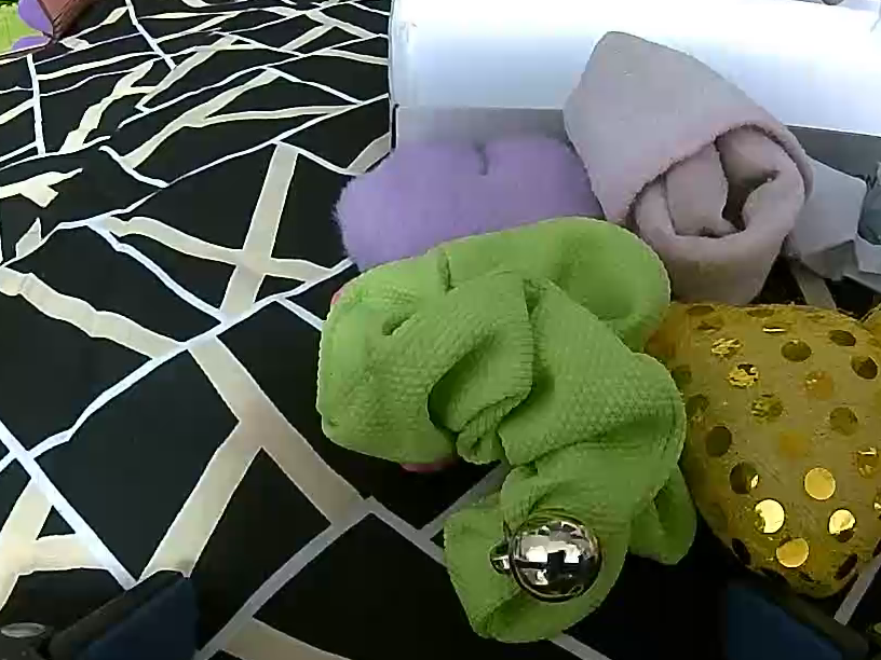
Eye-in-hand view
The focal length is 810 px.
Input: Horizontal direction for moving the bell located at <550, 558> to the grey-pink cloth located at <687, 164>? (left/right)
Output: right
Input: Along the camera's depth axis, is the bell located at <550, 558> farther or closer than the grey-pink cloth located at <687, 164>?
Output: closer
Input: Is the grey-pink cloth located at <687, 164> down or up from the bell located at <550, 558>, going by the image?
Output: up
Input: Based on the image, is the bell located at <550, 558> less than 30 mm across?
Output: yes
